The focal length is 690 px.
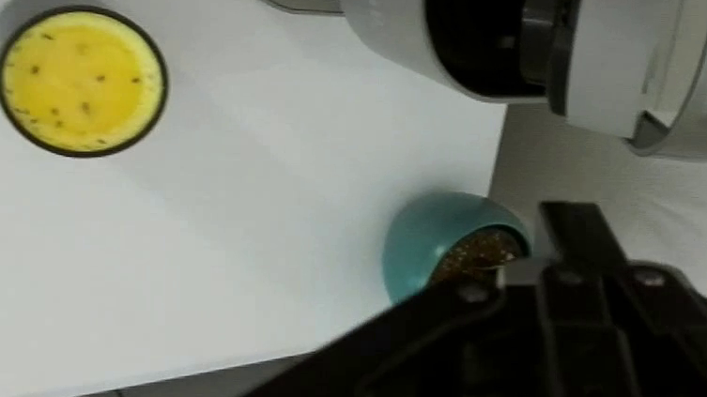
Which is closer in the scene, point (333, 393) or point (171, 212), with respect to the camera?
point (333, 393)

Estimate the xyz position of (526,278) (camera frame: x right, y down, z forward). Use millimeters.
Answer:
(35, 16, 136)

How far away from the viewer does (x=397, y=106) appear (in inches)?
25.68

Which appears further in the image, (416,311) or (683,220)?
(683,220)

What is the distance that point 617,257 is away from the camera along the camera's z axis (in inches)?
5.23

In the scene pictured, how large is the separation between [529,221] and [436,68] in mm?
781

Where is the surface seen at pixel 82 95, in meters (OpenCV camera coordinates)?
(-0.159, -0.062, 0.435)

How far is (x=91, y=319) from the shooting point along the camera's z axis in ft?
1.962

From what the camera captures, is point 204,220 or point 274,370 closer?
point 204,220

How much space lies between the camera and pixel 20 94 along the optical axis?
41.9cm

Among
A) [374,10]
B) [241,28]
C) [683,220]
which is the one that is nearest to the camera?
[374,10]

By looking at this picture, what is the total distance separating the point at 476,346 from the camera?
11.5 cm

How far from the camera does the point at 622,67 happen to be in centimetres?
24.2

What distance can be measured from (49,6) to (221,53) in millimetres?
140

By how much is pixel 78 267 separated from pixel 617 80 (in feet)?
1.518

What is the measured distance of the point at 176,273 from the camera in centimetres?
61.5

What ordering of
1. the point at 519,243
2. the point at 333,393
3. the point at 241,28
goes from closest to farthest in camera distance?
the point at 333,393, the point at 241,28, the point at 519,243

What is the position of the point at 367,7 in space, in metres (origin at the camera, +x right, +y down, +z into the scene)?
(0.007, -0.096, 0.345)

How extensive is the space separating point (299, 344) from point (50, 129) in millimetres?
360

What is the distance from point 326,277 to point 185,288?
0.447 ft

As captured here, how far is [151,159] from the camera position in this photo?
0.565 m

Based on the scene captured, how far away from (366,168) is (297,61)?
13.1cm

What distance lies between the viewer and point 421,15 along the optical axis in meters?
0.302
